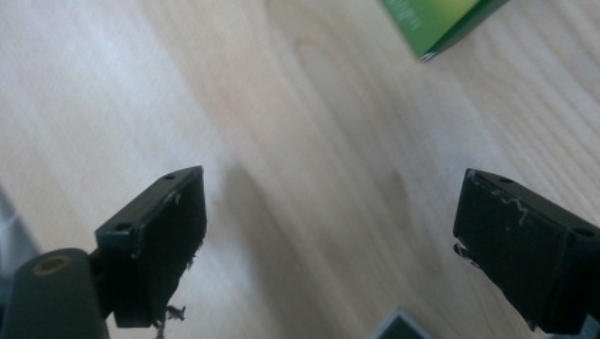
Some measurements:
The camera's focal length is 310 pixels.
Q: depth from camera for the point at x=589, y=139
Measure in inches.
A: 4.8 inches.
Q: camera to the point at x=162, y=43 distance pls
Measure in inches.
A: 4.7 inches.
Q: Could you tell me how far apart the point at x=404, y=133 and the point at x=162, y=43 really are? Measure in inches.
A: 4.0 inches.
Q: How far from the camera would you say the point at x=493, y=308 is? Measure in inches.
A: 4.7 inches.
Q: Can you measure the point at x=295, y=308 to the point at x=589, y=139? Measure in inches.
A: 5.3 inches.
